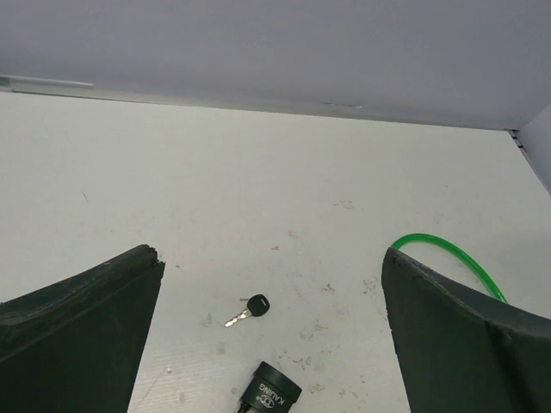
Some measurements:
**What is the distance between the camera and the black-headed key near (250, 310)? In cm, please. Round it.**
48 cm

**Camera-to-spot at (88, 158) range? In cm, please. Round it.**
54 cm

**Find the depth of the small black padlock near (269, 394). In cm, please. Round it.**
41 cm

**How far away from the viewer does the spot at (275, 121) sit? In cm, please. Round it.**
69 cm

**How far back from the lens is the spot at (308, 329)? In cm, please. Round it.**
49 cm

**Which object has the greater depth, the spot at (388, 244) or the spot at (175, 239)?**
the spot at (388, 244)

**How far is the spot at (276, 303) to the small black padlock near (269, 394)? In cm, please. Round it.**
12 cm

